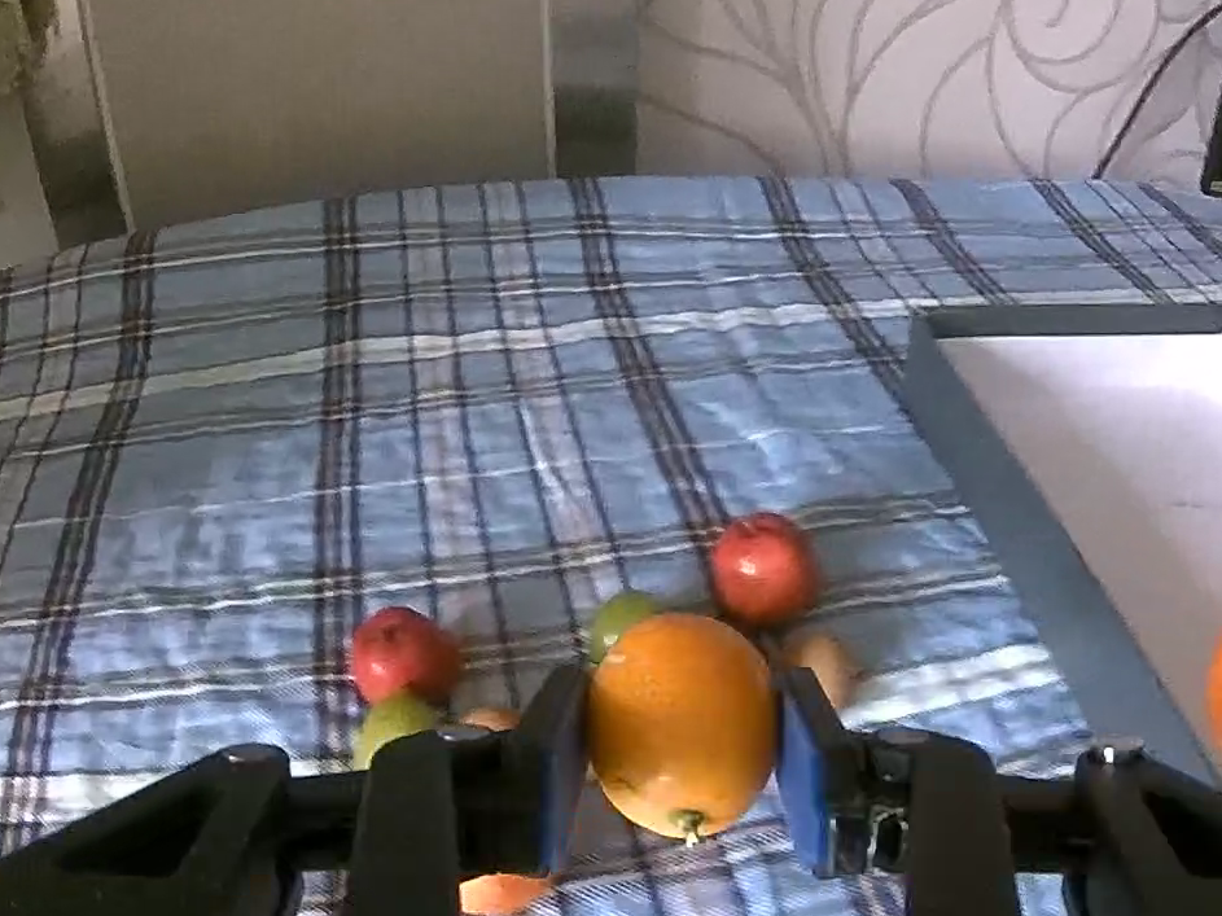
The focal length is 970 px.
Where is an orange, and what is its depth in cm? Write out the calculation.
Pixel: (682, 718)
Opposite edges: (681, 613), (681, 837)
Span in the image = 837 - 613 = 224 px
Actual span ≈ 3.3 cm
Distance = focal length × actual span / span in the image = 970 × 3.3 / 224 = 14.3 cm
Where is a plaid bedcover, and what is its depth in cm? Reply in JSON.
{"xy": [91, 520], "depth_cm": 32.0}
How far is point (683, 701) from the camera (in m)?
0.133
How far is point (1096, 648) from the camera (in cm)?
24.7
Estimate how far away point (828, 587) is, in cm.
30.7
